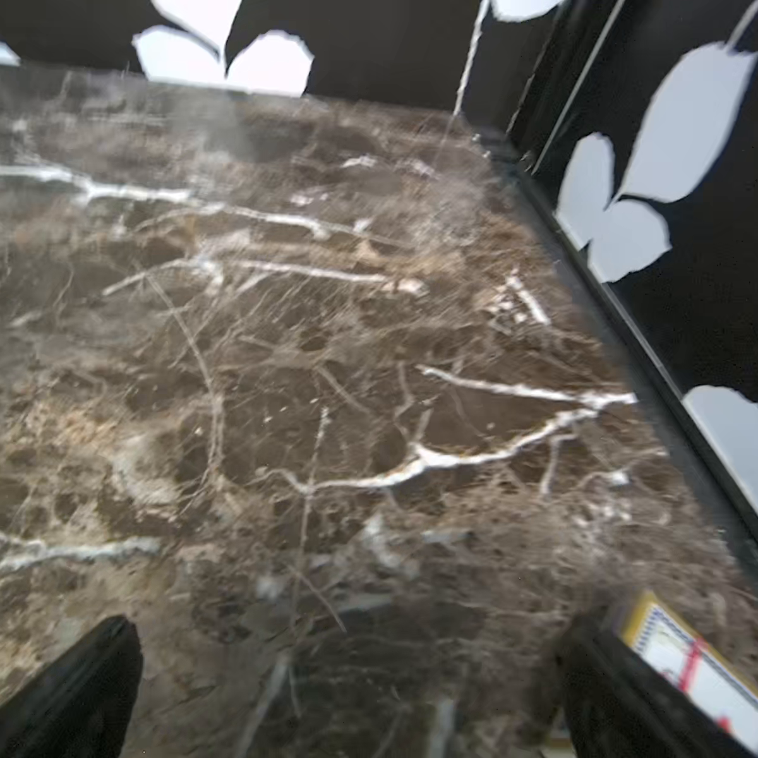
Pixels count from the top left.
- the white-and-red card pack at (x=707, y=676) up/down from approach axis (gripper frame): down 4.5 cm
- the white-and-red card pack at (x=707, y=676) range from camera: 13.1 cm
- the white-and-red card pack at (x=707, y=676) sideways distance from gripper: right 11.2 cm
